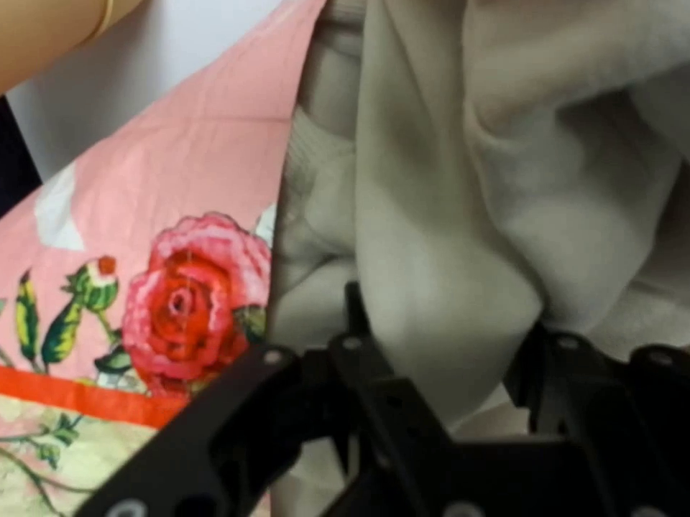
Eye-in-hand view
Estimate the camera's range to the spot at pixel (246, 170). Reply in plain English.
Its depth is about 154mm.
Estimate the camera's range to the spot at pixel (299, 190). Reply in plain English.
Its depth is about 153mm.
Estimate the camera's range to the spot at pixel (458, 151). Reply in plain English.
Its depth is about 128mm.
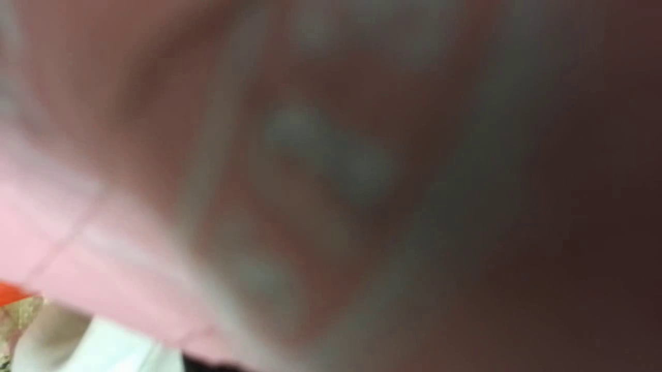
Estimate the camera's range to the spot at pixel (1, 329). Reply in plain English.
Its depth is about 218mm.
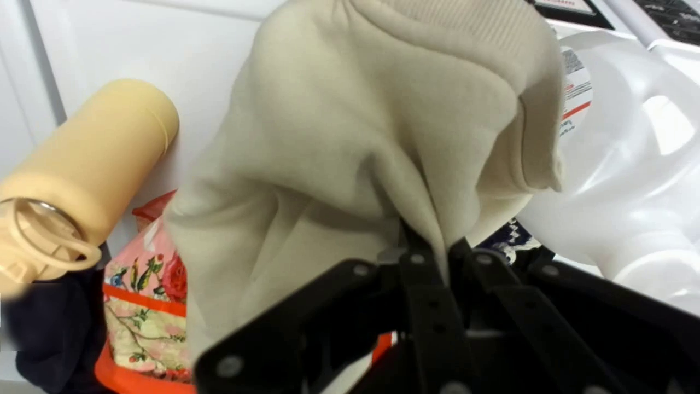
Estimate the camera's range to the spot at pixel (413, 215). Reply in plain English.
Its depth is about 144mm.
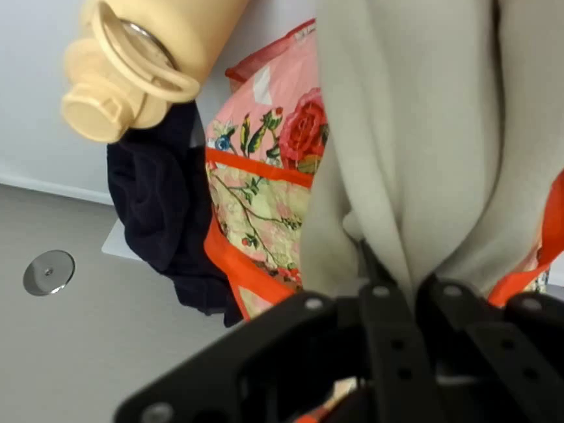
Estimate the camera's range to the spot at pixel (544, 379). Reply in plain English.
Its depth is about 85mm.
